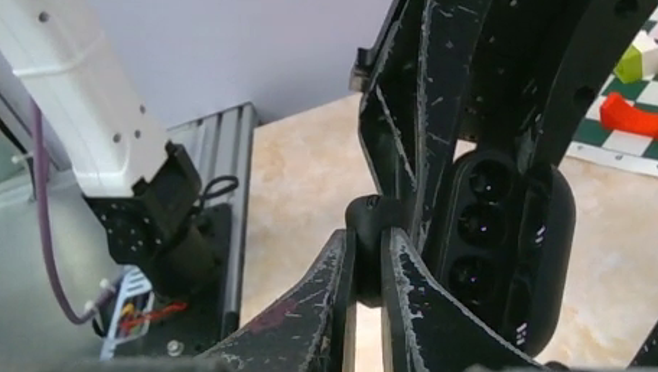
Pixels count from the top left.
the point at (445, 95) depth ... 0.197 meters
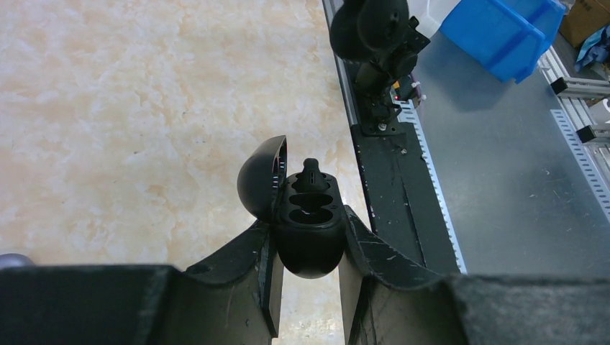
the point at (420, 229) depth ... 0.447 meters
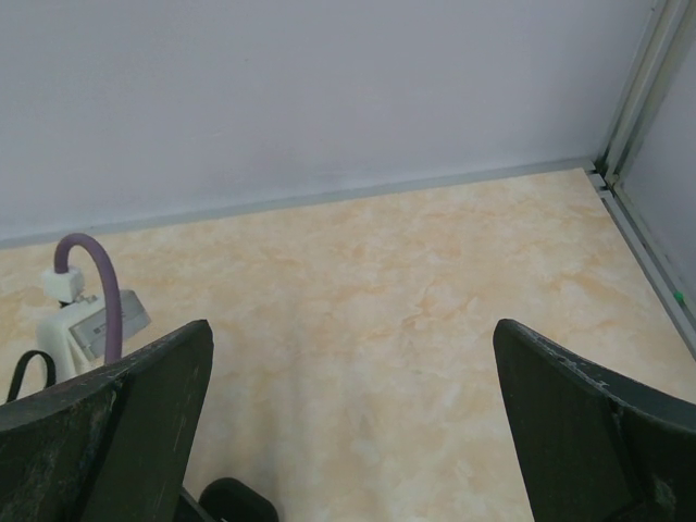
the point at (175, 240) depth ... 0.556 meters
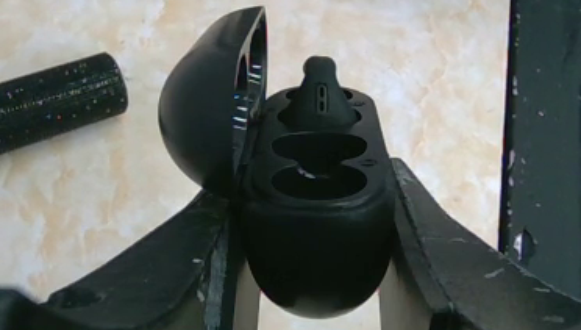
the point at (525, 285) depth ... 0.080 meters
